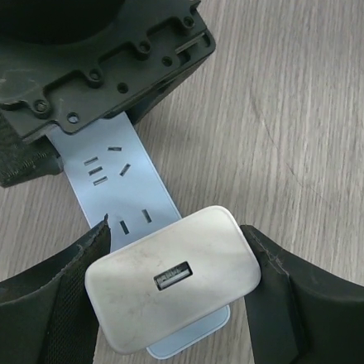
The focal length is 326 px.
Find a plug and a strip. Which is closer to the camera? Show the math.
Plug: at (172, 276), depth: about 9.9 cm
Strip: at (113, 169), depth: about 17.4 cm
Comparison: 9.9 < 17.4
Closer: plug
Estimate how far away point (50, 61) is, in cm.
9.9
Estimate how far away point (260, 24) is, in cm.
21.7
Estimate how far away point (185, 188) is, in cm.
20.0
